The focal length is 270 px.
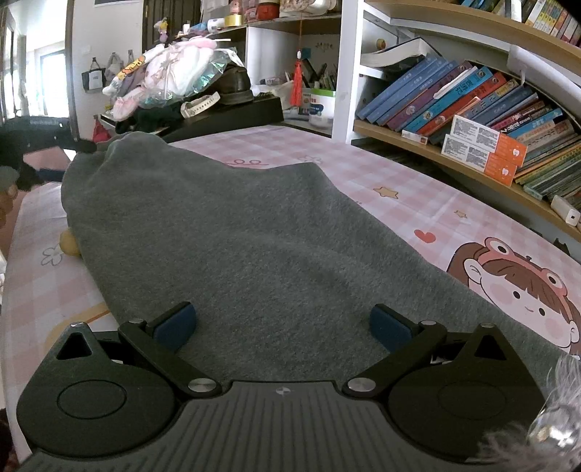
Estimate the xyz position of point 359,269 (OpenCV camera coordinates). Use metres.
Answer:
(0.054, 0.019, 0.179)

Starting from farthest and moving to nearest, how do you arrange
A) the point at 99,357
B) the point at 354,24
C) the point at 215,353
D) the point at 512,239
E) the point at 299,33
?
the point at 299,33 > the point at 354,24 > the point at 512,239 > the point at 215,353 > the point at 99,357

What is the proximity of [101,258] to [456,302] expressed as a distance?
0.222 meters

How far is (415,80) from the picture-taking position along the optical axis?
429 mm

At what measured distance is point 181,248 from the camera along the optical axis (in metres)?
0.165

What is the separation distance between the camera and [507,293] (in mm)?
184

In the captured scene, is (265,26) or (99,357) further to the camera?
(265,26)

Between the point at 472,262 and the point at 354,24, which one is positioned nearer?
the point at 472,262

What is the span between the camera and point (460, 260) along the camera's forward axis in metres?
0.222

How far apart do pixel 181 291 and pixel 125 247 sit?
0.172 ft

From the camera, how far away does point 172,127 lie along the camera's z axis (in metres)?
0.532

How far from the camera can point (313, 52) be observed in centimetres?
77.9

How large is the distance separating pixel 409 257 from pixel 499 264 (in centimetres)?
14.5

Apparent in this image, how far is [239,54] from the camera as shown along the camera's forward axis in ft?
2.483

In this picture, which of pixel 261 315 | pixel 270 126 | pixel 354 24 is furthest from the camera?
pixel 270 126

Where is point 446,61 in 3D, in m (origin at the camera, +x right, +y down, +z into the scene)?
(0.319, -0.348, 0.363)

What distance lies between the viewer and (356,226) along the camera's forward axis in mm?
211

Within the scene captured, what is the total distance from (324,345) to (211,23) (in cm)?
107.2

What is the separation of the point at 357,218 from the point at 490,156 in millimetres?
336

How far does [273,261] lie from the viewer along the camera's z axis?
16.8 centimetres

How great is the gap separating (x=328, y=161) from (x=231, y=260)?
0.307m

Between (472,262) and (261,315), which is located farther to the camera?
(472,262)

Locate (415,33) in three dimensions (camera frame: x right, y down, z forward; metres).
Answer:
(0.361, -0.558, 0.500)
